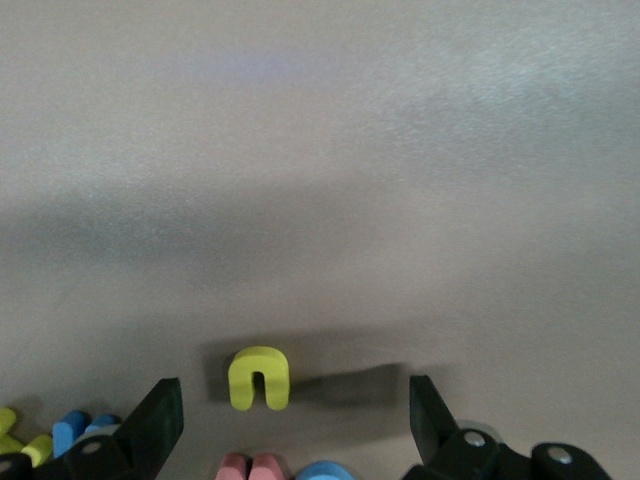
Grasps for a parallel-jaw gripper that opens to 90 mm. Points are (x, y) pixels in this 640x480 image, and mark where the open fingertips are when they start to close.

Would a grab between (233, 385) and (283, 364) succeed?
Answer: No

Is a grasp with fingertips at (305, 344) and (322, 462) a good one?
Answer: No

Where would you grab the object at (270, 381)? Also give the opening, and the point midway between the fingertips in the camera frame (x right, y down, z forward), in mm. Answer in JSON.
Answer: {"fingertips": [[206, 376], [316, 376]], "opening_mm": 45, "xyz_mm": [-25, 54, 155]}

